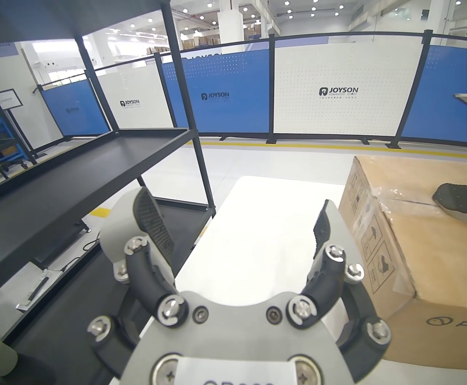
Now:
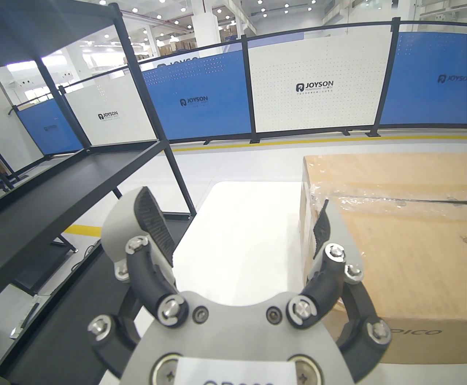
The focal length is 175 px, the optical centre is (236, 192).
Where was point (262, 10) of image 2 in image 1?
[289, 11]
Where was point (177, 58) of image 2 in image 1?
[200, 52]
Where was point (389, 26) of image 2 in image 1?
[419, 38]
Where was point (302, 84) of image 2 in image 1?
[325, 88]
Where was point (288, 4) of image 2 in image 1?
[315, 8]
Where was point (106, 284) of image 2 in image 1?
hidden
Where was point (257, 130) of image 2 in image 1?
[274, 131]
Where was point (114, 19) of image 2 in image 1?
[161, 4]
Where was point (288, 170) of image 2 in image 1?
[303, 173]
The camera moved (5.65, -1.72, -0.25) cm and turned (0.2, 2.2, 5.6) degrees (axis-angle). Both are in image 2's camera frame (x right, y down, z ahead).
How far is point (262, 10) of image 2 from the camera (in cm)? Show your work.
Match in image 1: (289, 11)
Lens distortion: too large to triangulate
Depth by eye ≈ 380.9 cm
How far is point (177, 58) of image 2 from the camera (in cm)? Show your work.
Match in image 1: (200, 52)
Lens distortion: too large to triangulate
Depth by eye ≈ 192.5 cm
